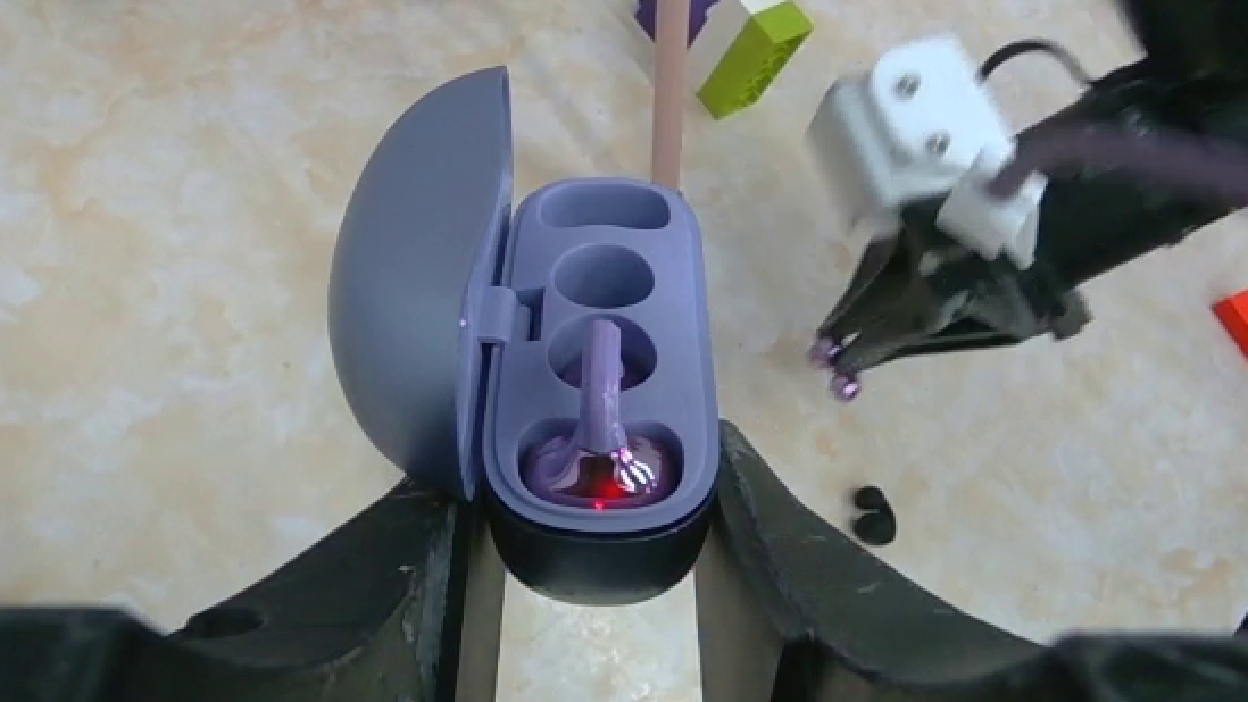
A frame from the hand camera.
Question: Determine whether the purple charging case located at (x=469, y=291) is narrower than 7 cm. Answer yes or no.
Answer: Yes.

